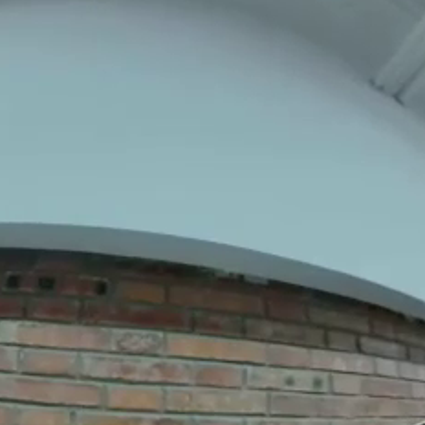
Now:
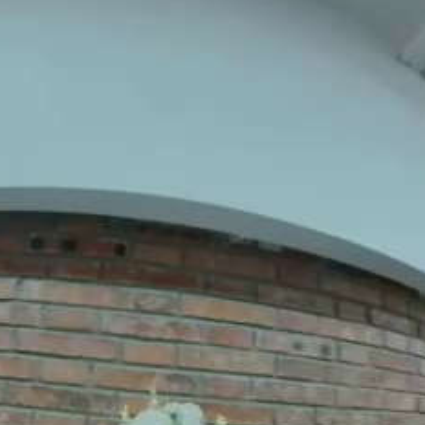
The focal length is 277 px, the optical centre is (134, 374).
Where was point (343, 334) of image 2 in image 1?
[334, 365]
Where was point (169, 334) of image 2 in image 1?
[155, 376]
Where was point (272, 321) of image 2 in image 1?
[262, 357]
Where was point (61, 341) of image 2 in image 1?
[40, 387]
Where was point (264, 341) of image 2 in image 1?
[255, 379]
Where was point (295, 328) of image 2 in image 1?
[286, 363]
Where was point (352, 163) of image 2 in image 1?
[336, 191]
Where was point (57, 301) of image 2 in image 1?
[35, 343]
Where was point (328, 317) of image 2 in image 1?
[318, 349]
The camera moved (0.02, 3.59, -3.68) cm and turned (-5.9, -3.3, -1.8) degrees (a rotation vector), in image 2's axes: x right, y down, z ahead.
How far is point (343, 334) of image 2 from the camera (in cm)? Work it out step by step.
In image 1: (334, 365)
Lens distortion: too large to triangulate
Depth by eye ~ 62.2 cm
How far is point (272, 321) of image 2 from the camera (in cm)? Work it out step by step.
In image 1: (262, 357)
Lens distortion: too large to triangulate
Depth by eye ~ 61.3 cm
